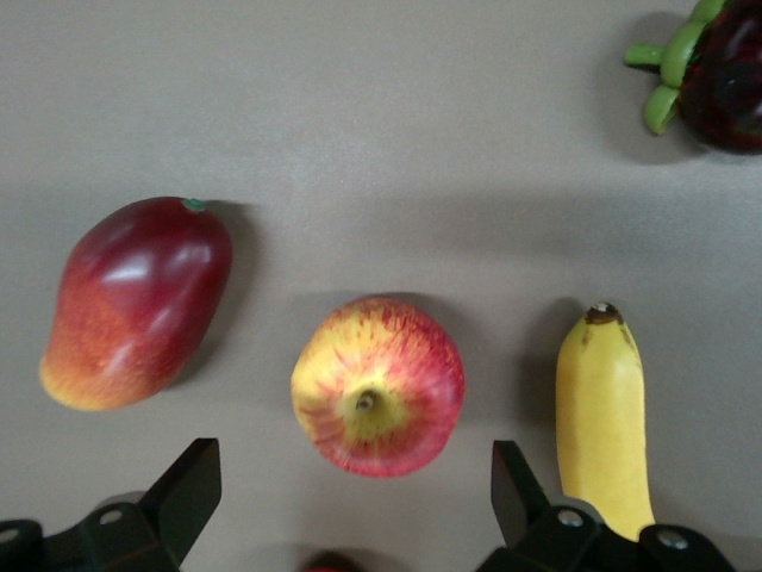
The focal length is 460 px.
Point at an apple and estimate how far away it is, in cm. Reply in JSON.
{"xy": [376, 380], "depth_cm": 18.0}
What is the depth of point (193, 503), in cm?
13.0
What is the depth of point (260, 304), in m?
0.245
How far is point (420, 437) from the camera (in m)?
0.180
